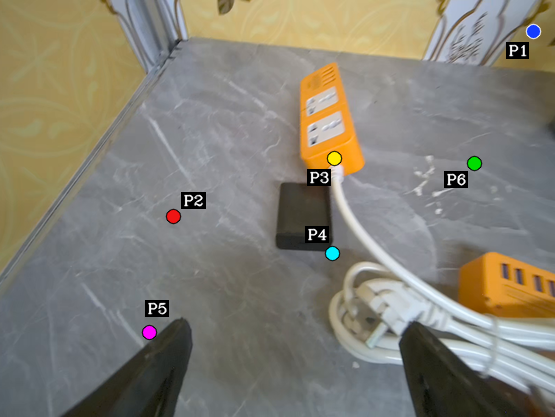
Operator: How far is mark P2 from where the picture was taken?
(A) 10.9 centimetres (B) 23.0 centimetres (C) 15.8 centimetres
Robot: B
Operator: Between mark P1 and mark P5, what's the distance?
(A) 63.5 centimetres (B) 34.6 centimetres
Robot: A
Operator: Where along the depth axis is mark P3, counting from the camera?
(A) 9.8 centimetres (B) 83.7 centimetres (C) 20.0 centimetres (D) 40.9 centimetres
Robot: C
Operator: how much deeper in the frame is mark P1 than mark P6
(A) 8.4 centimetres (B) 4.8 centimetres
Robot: A
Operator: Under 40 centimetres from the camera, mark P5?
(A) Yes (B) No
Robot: A
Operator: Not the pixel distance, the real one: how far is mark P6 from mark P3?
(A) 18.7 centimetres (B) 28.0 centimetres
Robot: A
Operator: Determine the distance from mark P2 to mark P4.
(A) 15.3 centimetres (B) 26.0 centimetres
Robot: A
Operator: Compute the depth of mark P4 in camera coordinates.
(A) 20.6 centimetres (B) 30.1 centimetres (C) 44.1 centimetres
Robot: A
